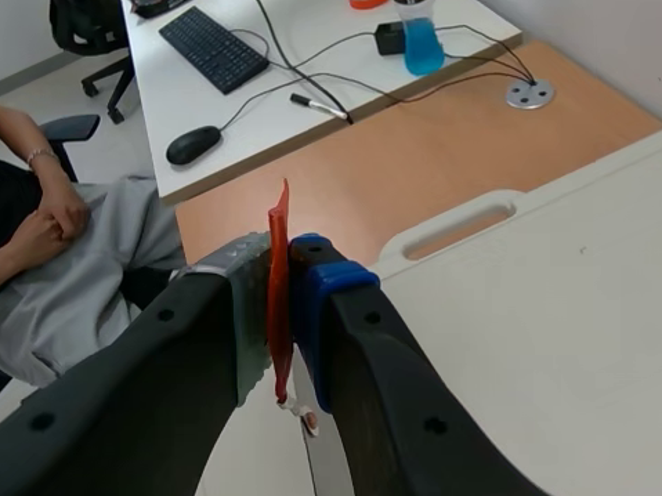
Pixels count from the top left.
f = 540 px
In this image, the depth of the white desk located at <187, 86> is roughly 113.9 cm.
Measured point to point, the white desk located at <187, 86> and the spot at <227, 234> are 46.0 cm apart.
The keyboard located at <217, 49> has a depth from the camera of 117.5 cm.
From the viewpoint of this photo, the spot at <156, 53> is 127.8 cm away.
The keyboard located at <217, 49> and the spot at <210, 489> sit about 101.9 cm from each other.
Of the mouse located at <192, 144> and the spot at <67, 29>, the lower depth value goes to the mouse located at <192, 144>.
The Euclidean distance from the mouse located at <192, 144> to the spot at <525, 350> measures 74.9 cm.
The spot at <583, 29> has a depth from the camera of 81.5 cm.
